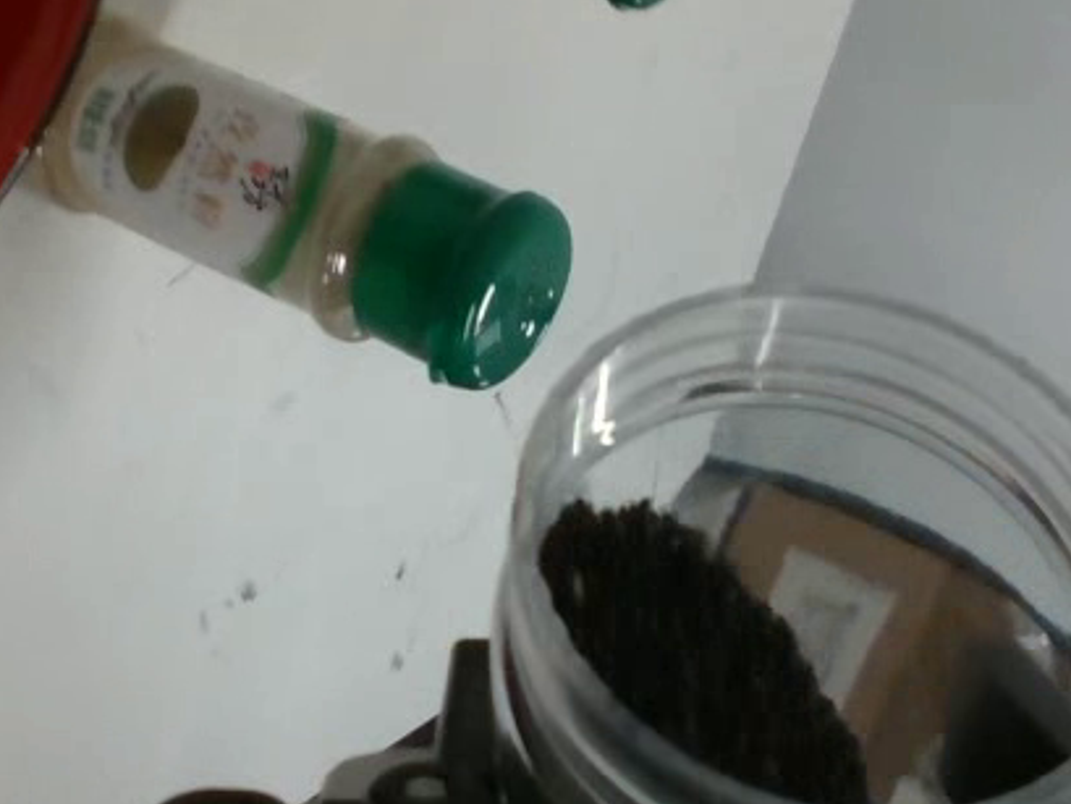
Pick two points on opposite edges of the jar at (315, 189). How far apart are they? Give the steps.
True size ≈ 3.3 cm
Edges: (269, 291), (347, 122)
Apparent size = √((347 - 269)² + (291 - 122)²) = 186 px
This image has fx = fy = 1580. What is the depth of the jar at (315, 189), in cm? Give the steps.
Distance from the camera = focal length × true size / apparent size = 1580 × 3.3 / 186 = 28.0 cm
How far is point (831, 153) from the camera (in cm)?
113.9
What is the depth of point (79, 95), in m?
0.29
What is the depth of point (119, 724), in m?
0.43
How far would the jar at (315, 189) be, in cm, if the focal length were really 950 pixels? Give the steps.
Distance from the camera = focal length × true size / apparent size = 950 × 3.3 / 186 = 16.9 cm
